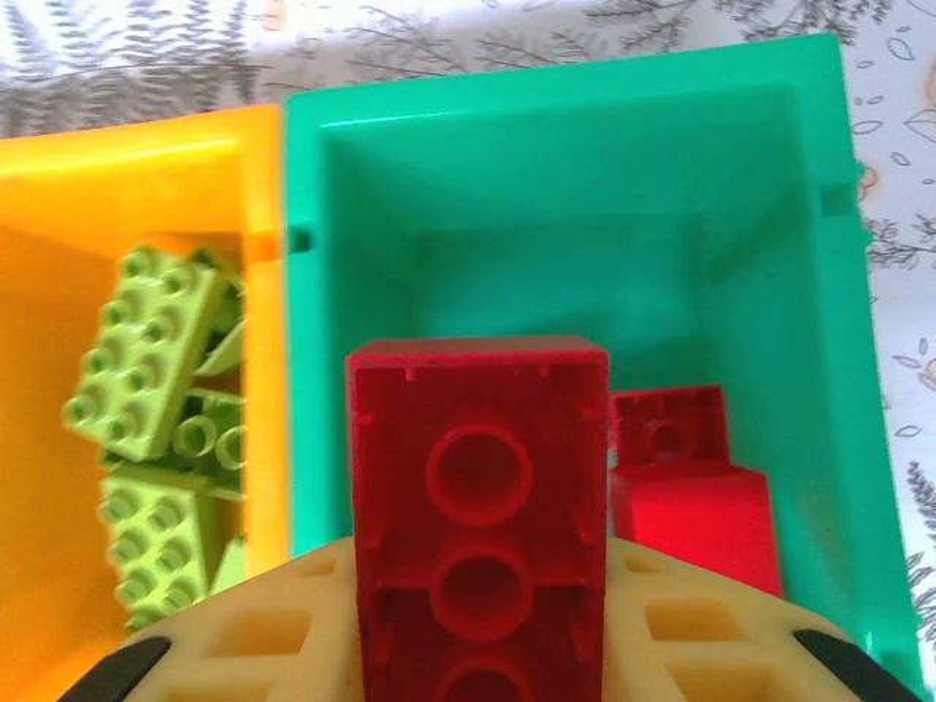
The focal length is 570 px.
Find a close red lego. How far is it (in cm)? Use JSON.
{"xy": [478, 435], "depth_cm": 6.2}
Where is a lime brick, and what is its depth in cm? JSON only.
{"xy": [157, 321], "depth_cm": 17.6}
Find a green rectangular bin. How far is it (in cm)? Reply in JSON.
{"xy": [658, 205], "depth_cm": 18.3}
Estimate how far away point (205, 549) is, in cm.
18.0
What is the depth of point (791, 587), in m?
0.131
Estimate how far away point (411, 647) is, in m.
0.066
